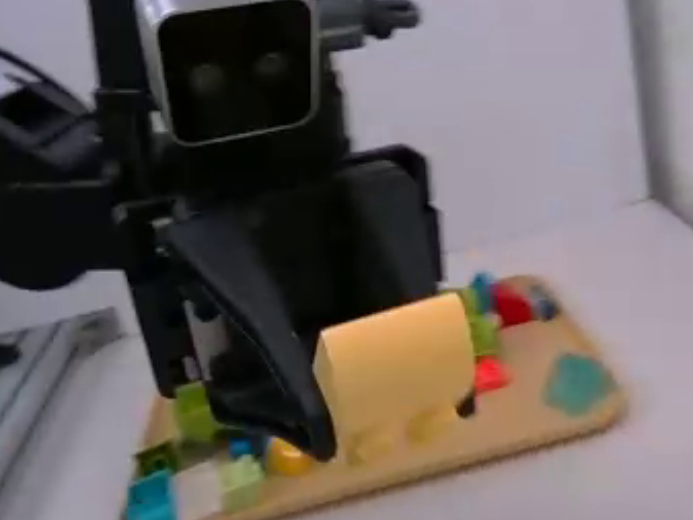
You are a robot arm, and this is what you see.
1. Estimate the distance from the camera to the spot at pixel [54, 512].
64.1 cm
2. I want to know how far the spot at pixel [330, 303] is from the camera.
26.1 cm
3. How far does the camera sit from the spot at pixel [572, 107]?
85.8 cm
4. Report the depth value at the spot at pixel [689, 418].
53.5 cm
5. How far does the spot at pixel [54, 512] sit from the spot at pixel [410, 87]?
51.5 cm
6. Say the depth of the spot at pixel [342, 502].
55.7 cm
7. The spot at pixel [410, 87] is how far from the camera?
84.0 cm
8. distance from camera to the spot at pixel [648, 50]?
85.0 cm
